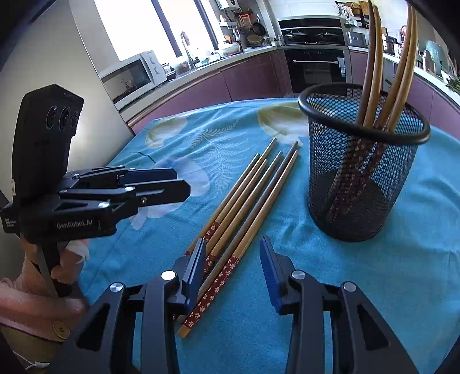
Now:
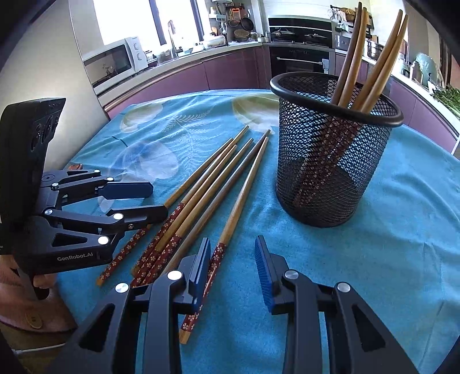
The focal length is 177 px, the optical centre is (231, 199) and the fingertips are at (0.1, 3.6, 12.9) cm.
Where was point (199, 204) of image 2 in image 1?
[233, 223]
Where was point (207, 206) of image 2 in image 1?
[240, 224]
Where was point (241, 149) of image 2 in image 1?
[271, 164]
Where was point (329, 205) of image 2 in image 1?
[360, 220]
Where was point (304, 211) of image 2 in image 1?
[336, 226]
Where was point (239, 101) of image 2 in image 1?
[264, 111]
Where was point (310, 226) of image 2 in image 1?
[342, 241]
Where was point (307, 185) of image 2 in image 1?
[339, 201]
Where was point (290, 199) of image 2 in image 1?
[322, 215]
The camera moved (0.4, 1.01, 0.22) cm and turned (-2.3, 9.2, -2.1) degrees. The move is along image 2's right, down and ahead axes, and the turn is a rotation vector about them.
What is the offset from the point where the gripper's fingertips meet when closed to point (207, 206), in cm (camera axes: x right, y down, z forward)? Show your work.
Same point in image 1: (240, 224)
Lens distortion: too large to triangulate
Estimated depth: about 16.0 cm
Right of the camera = (x - centre x) * depth / focal length = (207 - 231) * 16.0 / 177 = -2.2 cm
Down from the camera = (y - centre y) * depth / focal length = (206 - 199) * 16.0 / 177 = 0.6 cm
Offset = (right, down, depth) - fingertips = (-2.2, 0.6, 16.0) - (0.1, 3.6, 12.9) = (-2.3, -3.0, 3.1) cm
If I closed now, would that point be between the fingertips? no
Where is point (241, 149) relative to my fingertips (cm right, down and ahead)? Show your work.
Same point in image 1: (271, 164)
Lens distortion: small
Corrected for the turn = (271, 164) rotated by (2.3, -9.2, 2.1) degrees = (244, 158)
Shift in y = 158 - 149 = 9 px, too small to triangulate
Estimated depth: about 19.8 cm
Right of the camera = (x - centre x) * depth / focal length = (241 - 231) * 19.8 / 177 = 1.1 cm
Down from the camera = (y - centre y) * depth / focal length = (149 - 199) * 19.8 / 177 = -5.6 cm
Offset = (right, down, depth) - fingertips = (1.1, -5.6, 19.8) - (0.1, 3.6, 12.9) = (1.0, -9.2, 6.9) cm
If I closed now, would that point be between the fingertips? no
